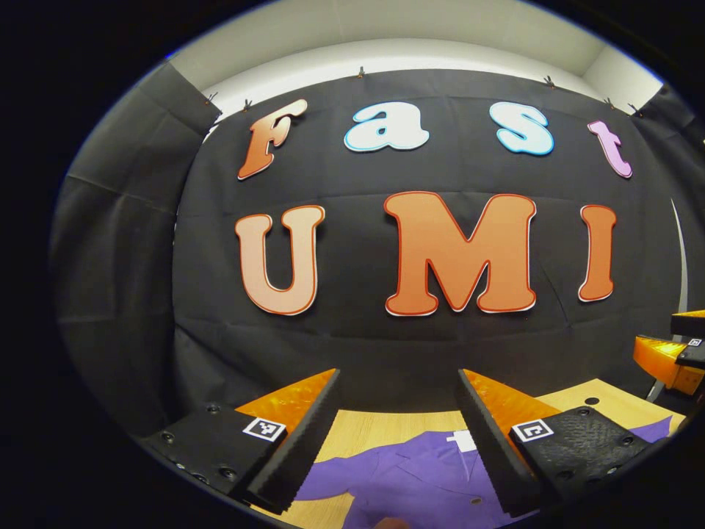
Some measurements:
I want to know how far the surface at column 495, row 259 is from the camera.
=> Depth: 46.5 cm.
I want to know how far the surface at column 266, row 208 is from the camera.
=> Depth: 65.1 cm.
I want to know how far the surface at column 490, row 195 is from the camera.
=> Depth: 47.0 cm.
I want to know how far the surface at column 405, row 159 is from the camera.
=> Depth: 54.2 cm.
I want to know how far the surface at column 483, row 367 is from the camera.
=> Depth: 50.7 cm.
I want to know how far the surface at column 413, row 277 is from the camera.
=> Depth: 52.7 cm.
